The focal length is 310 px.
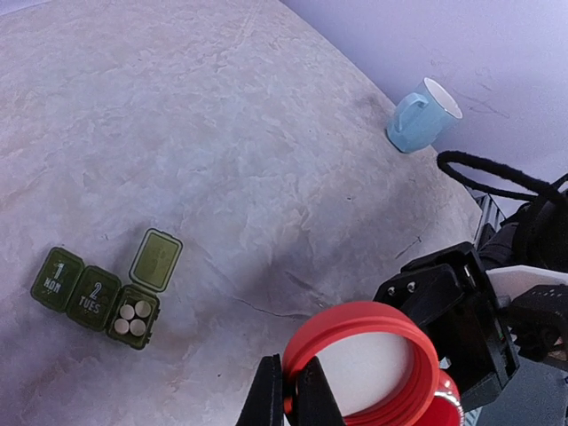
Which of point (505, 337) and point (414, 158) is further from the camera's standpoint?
point (414, 158)

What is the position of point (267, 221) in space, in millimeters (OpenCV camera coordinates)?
(-17, 8, 299)

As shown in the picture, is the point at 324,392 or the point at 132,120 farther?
the point at 132,120

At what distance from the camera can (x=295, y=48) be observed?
1.638 feet

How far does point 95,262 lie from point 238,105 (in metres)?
0.243

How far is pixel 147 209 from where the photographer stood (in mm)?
248

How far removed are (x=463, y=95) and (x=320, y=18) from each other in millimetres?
372

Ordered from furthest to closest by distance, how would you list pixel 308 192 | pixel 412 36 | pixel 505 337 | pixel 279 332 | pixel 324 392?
pixel 412 36, pixel 308 192, pixel 279 332, pixel 505 337, pixel 324 392

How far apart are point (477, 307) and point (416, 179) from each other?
0.344 meters

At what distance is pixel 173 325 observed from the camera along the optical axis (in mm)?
214

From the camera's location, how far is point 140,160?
26.6cm

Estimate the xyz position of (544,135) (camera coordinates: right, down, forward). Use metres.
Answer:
(0.512, -0.154, 0.457)

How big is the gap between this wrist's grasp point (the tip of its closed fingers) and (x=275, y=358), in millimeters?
9

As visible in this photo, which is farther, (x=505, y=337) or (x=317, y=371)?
(x=505, y=337)

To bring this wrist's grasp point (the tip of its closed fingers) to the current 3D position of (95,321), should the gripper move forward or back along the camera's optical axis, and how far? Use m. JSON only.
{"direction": "forward", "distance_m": 0.074}

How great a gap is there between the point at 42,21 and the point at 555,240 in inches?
23.93

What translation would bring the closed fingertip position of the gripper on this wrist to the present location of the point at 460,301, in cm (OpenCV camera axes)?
(10.0, 0.0, 6.4)

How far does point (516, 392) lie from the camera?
13.62 inches

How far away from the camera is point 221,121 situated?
335 mm

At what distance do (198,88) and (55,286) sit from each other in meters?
0.270

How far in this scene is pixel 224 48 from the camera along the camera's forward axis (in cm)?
40.8

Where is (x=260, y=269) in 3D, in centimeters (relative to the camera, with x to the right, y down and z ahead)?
(-2.1, 4.9, 27.0)

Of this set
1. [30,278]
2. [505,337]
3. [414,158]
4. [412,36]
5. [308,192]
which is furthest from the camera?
[412,36]

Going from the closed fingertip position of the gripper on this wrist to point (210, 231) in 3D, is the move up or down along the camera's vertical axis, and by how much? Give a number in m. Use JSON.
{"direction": "up", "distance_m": 0.035}

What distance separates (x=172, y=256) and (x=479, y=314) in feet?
0.668

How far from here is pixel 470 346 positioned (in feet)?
0.512

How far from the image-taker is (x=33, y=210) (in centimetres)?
19.7
